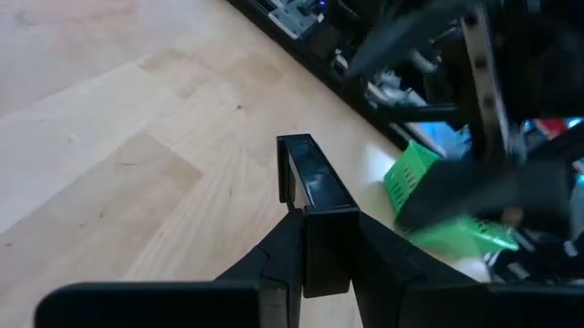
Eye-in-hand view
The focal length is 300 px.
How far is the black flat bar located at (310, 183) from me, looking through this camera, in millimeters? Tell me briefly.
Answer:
The distance between the lens and the black flat bar located at (310, 183) is 96 mm.
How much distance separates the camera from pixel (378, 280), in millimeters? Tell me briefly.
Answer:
The depth of pixel (378, 280) is 70 mm.
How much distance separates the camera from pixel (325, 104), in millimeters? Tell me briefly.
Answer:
The distance from the camera to pixel (325, 104) is 396 mm.
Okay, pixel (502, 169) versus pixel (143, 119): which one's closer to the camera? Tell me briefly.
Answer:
Between pixel (502, 169) and pixel (143, 119), the one closer to the camera is pixel (502, 169).
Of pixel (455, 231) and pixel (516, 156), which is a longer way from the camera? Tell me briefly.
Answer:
Checking pixel (455, 231) against pixel (516, 156), the farther from the camera turns out to be pixel (455, 231).
